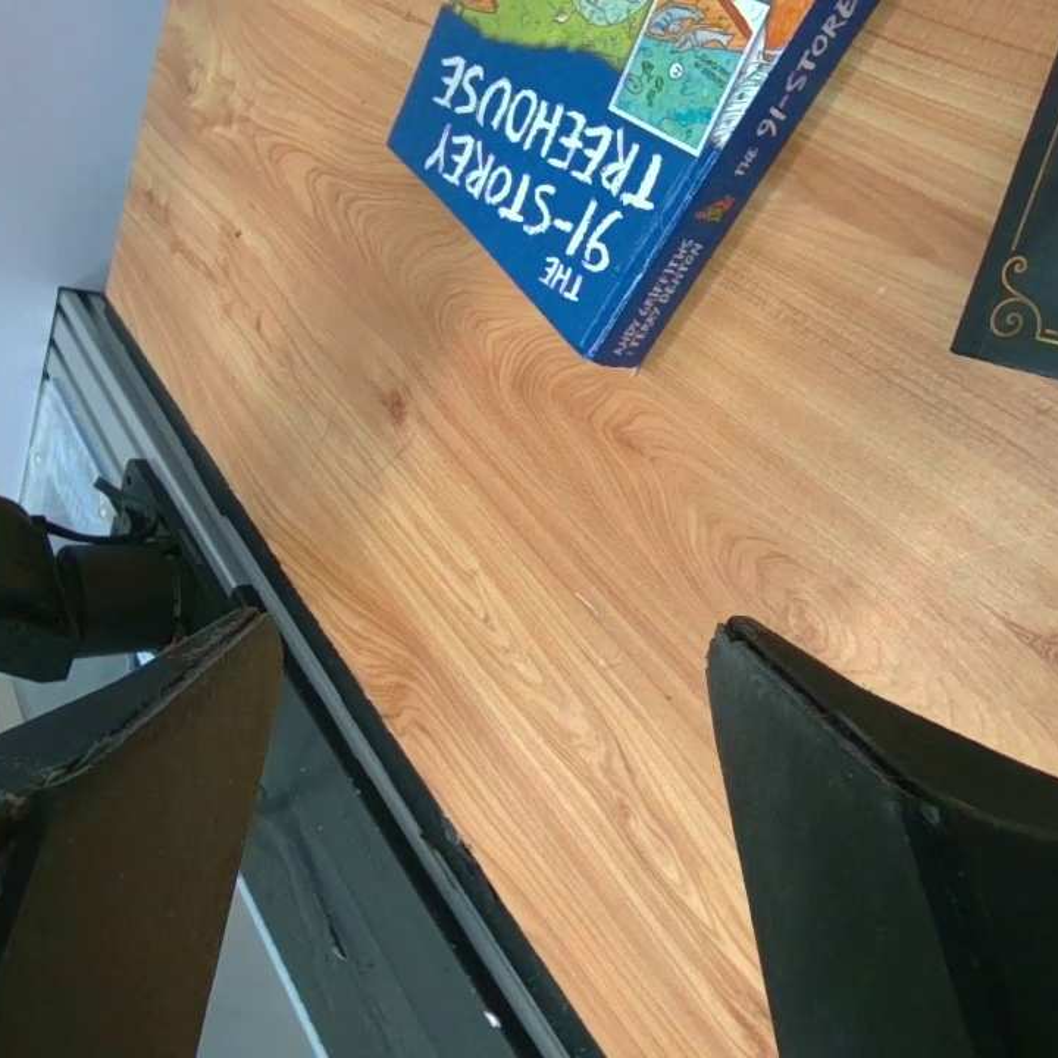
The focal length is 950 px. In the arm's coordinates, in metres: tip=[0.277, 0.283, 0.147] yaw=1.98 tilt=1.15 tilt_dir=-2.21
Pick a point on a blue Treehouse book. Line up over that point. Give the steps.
Blue Treehouse book: at (600, 112)
Spot straight below the gripper: (883, 603)
Gap right in the picture: about -0.067 m
Gap up in the picture: about 0.140 m
Picture right, in the arm's axes = (cos(yaw), sin(yaw)) = (cos(1.98), sin(1.98)) = (-0.398, 0.917)
Picture up, in the arm's axes = (-sin(yaw), cos(yaw)) = (-0.917, -0.398)
Move = gap right * picture right + gap up * picture up = -0.067 * (-0.398, 0.917) + 0.140 * (-0.917, -0.398) = (-0.102, -0.117) m
Target = tip + move = (0.277, 0.283) + (-0.102, -0.117) = (0.175, 0.166) m
Distance to move = sqrt((-0.102)^2 + (-0.117)^2) = 0.155 m
Lined up already (within 0.02 m)? 0.155 >= 0.02, so no
